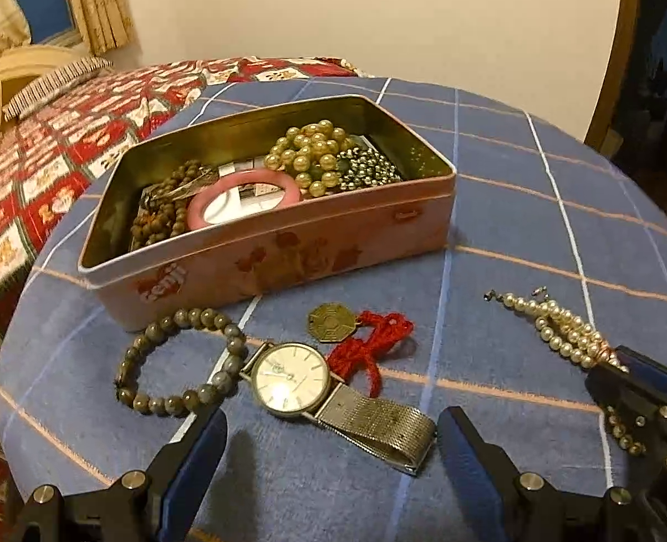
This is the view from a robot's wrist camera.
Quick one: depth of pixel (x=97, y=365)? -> About 13.5 cm.
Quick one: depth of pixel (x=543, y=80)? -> About 91.9 cm.
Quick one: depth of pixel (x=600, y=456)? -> About 9.7 cm.
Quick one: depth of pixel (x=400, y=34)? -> About 114.5 cm.
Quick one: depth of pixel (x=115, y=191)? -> About 19.0 cm.
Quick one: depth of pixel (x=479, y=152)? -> About 27.8 cm.
